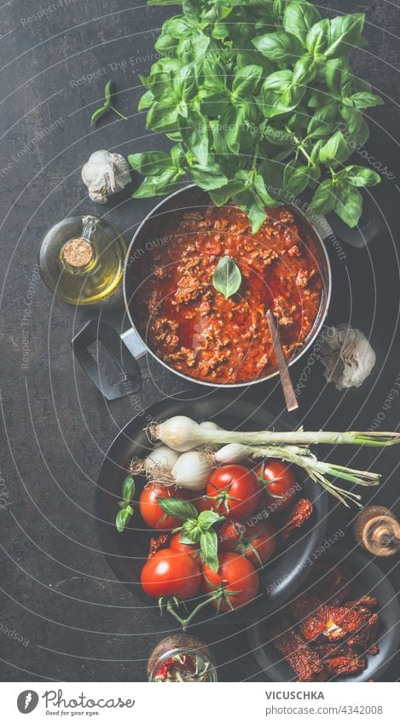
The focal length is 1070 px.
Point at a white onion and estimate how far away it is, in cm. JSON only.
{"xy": [179, 433], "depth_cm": 121.5}
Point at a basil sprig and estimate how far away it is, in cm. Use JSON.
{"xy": [195, 527], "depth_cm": 119.9}
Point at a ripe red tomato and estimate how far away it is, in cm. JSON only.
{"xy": [171, 575], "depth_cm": 119.2}
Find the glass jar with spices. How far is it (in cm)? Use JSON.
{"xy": [182, 661], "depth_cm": 123.3}
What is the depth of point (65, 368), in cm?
129.9
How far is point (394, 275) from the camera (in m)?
1.284
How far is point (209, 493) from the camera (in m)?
1.221
